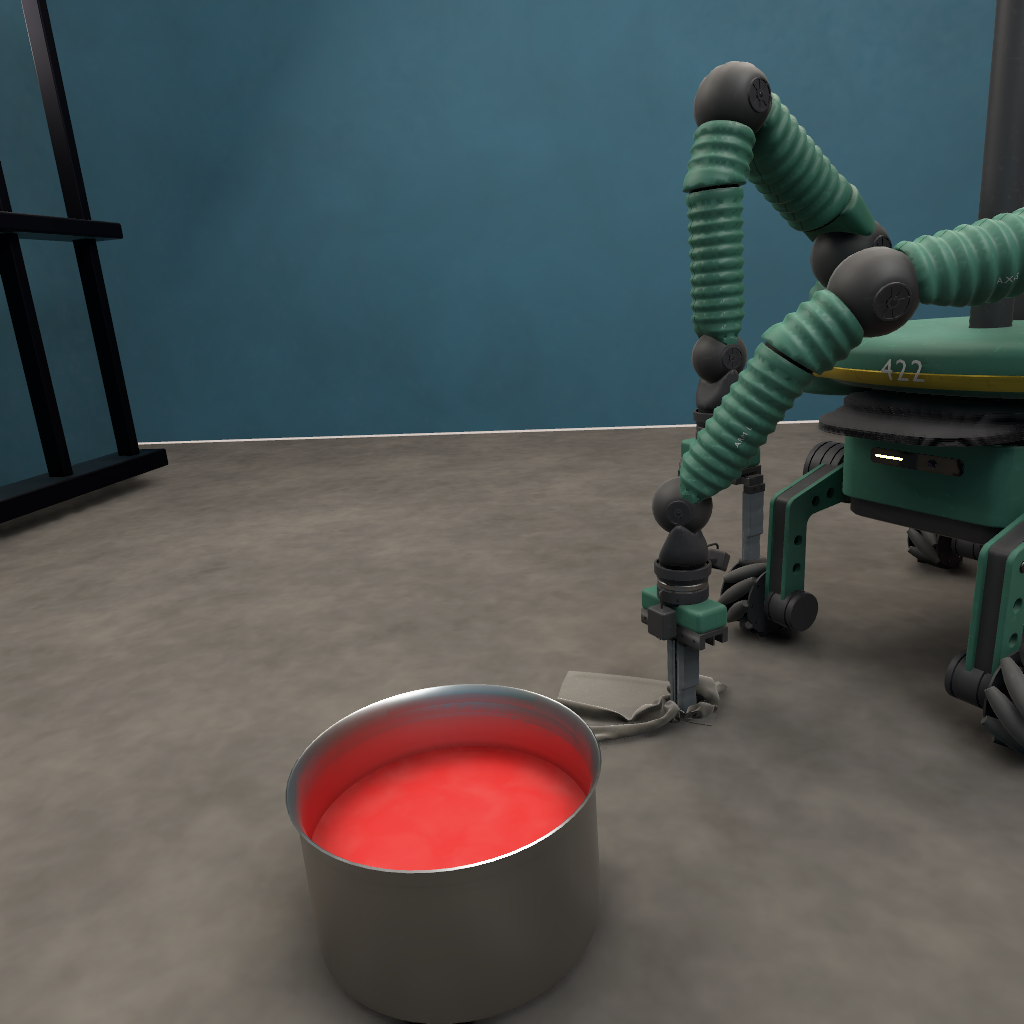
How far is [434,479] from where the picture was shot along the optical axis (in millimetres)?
2411

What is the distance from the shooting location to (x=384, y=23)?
284.6 cm

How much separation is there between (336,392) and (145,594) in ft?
6.04

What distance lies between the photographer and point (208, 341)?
3.37m

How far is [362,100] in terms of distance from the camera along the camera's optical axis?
294.0 centimetres

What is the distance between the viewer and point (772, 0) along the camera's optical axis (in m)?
2.56

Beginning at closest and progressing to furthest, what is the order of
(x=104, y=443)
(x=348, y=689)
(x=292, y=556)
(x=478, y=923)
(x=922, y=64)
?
(x=478, y=923), (x=348, y=689), (x=292, y=556), (x=922, y=64), (x=104, y=443)

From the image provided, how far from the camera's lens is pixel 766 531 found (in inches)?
66.50

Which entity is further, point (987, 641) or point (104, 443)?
point (104, 443)

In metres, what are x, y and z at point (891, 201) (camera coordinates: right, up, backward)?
(1.301, 1.064, -2.648)

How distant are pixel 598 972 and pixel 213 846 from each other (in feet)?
1.41

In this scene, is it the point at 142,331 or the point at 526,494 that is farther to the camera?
the point at 142,331

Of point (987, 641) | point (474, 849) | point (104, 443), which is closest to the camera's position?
point (474, 849)

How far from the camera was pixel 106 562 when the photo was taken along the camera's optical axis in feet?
5.98

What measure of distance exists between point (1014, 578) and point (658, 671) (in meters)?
0.46

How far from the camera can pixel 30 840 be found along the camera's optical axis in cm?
85.1

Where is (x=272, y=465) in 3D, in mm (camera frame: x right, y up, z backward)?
(-875, 170, -2822)

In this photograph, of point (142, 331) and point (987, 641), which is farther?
point (142, 331)

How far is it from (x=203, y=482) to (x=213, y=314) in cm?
105.6

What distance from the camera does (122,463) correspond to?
8.158 feet

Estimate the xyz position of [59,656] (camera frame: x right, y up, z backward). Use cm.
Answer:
(-77.4, -24.7, -132.1)

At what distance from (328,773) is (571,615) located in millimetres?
662

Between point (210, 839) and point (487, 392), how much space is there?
2480 millimetres
